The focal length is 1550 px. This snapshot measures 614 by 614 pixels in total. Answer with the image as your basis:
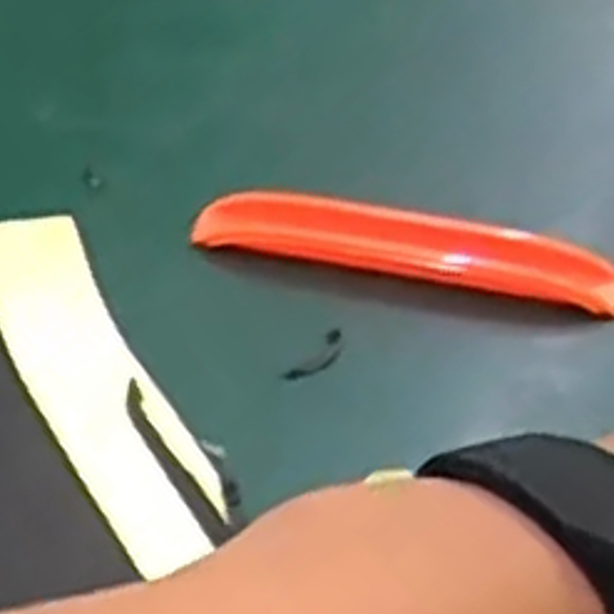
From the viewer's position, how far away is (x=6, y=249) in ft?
1.72

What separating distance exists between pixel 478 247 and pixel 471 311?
23 millimetres

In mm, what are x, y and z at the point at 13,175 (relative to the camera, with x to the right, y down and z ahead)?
(-114, -51, 606)

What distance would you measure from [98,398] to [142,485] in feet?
0.13

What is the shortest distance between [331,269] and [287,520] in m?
0.30

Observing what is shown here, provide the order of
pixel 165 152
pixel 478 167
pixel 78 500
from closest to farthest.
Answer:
pixel 78 500, pixel 165 152, pixel 478 167

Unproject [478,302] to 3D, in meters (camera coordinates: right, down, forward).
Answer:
(0.060, -0.002, 0.544)

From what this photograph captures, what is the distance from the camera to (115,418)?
0.49 metres

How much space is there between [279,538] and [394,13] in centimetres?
58.2

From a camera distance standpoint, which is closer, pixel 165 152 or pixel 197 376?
pixel 197 376

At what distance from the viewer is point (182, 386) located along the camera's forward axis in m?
0.50

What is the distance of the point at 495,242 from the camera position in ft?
1.79

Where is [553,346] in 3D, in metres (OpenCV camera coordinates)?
(0.086, 0.014, 0.543)

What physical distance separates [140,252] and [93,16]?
0.23m

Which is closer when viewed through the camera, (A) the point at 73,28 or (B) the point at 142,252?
(B) the point at 142,252

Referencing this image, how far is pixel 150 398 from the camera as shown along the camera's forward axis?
0.50 meters

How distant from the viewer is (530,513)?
255 mm

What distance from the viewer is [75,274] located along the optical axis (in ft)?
1.73

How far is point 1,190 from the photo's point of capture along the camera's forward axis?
59.7cm

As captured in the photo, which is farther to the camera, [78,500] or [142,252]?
[142,252]

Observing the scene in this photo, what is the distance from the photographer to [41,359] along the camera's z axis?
0.51 meters

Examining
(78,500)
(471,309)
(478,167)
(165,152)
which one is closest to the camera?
(78,500)

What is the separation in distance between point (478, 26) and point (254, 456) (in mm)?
357
